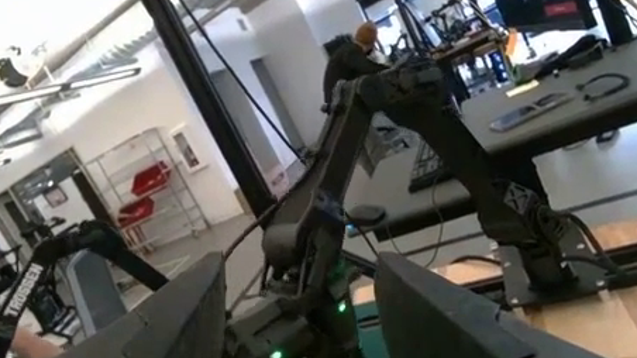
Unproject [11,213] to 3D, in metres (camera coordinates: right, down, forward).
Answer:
(-3.374, 0.377, 4.660)

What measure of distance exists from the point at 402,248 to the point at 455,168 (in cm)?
49.9

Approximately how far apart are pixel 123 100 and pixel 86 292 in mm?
4046

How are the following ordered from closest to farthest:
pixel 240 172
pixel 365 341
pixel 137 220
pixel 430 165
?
pixel 365 341, pixel 240 172, pixel 430 165, pixel 137 220

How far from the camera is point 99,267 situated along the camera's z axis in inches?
66.45

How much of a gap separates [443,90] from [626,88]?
0.613 m

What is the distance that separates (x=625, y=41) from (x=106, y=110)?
16.406 ft

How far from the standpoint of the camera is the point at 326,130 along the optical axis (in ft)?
1.624

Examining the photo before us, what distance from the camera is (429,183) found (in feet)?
4.029

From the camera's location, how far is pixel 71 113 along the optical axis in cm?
503.9

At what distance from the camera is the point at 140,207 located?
5239mm

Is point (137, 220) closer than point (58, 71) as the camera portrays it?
No

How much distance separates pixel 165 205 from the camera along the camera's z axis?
5260 mm

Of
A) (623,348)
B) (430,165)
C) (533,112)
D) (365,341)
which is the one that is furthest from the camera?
(430,165)

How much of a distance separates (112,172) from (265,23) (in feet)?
8.272

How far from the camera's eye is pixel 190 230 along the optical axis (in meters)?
5.284

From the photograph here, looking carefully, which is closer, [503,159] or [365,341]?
[365,341]

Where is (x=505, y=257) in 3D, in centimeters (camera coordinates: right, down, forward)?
(31.7, 13.5, 82.5)

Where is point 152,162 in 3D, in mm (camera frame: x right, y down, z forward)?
(-1940, -190, 5186)

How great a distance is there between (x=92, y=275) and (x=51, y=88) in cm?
388.6

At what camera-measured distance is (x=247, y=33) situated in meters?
5.401

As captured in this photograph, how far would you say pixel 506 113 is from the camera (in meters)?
1.182

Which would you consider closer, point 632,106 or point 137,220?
point 632,106
